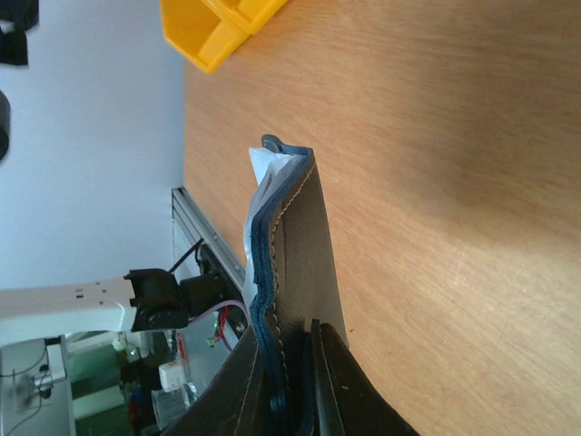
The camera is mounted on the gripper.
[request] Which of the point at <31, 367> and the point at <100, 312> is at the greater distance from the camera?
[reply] The point at <31, 367>
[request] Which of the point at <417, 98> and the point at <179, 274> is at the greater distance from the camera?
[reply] The point at <179, 274>
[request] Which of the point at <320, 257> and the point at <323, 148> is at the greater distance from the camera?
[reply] The point at <323, 148>
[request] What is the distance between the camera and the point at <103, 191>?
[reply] 0.730 m
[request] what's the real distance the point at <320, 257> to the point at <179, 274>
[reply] 0.791 m
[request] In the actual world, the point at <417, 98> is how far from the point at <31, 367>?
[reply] 1.102 m
